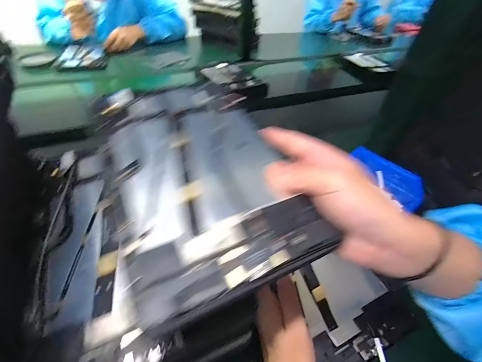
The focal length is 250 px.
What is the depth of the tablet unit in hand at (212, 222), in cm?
21.9
